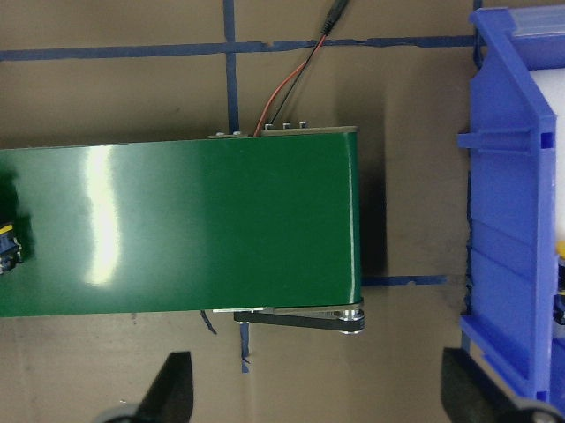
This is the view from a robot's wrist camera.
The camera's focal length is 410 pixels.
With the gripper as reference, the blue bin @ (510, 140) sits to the right.
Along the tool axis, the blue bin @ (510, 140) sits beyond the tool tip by 6.4in.
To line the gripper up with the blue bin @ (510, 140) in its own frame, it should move 6.3in to the right and 3.7in up.
